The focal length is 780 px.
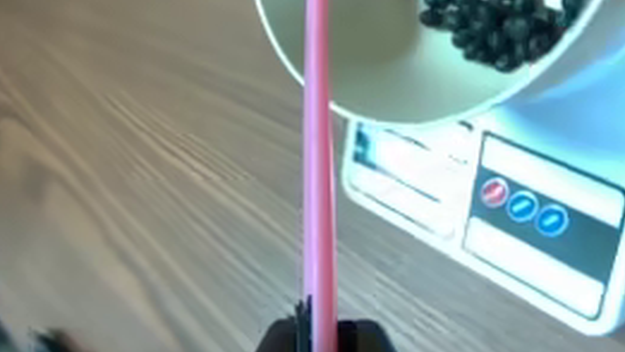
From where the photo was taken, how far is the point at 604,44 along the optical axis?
245 mm

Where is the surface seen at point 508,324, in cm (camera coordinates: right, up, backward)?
(8.6, -6.4, -34.8)

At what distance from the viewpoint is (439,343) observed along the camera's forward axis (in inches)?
14.86

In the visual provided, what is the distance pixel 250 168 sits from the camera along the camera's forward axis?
0.478 metres

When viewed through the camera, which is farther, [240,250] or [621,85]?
[240,250]

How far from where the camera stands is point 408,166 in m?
0.359

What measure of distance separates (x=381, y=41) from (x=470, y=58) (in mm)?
38

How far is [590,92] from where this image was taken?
0.931ft

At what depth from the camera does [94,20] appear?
621 millimetres

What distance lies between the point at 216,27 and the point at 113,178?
0.172 metres

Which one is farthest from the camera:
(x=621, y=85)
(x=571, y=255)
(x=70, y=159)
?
(x=70, y=159)

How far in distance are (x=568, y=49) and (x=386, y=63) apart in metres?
0.104

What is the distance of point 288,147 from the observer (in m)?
0.450

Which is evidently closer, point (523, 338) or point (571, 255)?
point (571, 255)

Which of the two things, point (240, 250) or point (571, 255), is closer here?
point (571, 255)

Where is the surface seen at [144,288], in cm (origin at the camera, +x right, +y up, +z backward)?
(-12.0, -7.9, -57.8)

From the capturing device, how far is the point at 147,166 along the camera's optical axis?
0.569m

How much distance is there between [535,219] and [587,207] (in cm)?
2.5

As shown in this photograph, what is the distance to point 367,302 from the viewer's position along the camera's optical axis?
41.1 centimetres

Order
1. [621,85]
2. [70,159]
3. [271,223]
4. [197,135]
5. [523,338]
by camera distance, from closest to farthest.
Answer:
1. [621,85]
2. [523,338]
3. [271,223]
4. [197,135]
5. [70,159]

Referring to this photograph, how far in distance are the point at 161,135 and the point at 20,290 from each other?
29.0 centimetres

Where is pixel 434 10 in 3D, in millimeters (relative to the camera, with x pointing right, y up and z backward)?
(50, 68, -311)

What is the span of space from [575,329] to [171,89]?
32.2 centimetres
